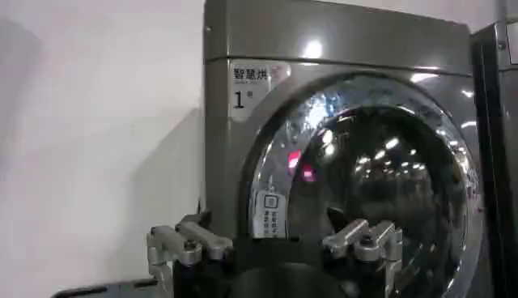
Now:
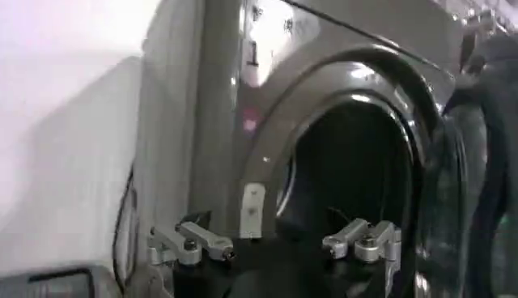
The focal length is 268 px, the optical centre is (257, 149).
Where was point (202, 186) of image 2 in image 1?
[213, 196]
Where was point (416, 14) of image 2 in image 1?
[397, 33]
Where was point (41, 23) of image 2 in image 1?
[135, 99]
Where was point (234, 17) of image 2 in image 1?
[222, 79]
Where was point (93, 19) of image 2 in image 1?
[166, 89]
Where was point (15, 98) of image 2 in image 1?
[122, 153]
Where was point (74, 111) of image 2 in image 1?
[157, 157]
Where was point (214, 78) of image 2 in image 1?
[213, 122]
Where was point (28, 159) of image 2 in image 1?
[131, 196]
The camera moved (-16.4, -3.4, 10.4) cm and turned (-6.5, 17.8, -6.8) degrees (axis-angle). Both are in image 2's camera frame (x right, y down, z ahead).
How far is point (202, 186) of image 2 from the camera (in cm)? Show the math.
In image 1: (213, 196)
Lens distortion: small
Corrected for the turn = (213, 196) rotated by (6.5, -17.8, 6.8) degrees = (117, 157)
Parallax in x = 117 - 202 = -85 px
Pixels from centre = 117 - 257 = -140 px
Depth = (focal length * move right - pixels from centre * move ahead) / parallax = (268 * (-16.4) - (-140) * 10.4) / (-85) = (-4395.2 - (-1456)) / (-85) = -2939.2 / (-85) = 34.6 cm
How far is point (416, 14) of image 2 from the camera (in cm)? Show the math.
In image 1: (397, 33)
Lens distortion: small
Corrected for the turn = (397, 33) rotated by (6.5, -17.8, 6.8) degrees = (321, 22)
Parallax in x = 321 - 416 = -95 px
Pixels from centre = 321 - 257 = 64 px
Depth = (focal length * move right - pixels from centre * move ahead) / parallax = (268 * (-16.4) - 64 * 10.4) / (-95) = (-4395.2 - 665.6) / (-95) = -5060.8 / (-95) = 53.3 cm
